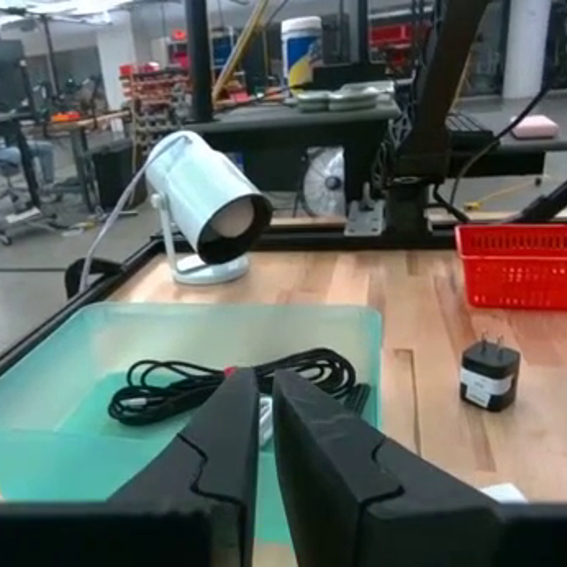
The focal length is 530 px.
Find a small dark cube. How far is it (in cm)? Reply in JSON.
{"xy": [489, 376], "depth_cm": 40.6}
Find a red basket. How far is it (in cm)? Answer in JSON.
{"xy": [548, 264], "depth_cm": 54.4}
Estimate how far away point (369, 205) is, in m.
0.832
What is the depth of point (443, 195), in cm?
79.7
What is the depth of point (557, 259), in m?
0.539
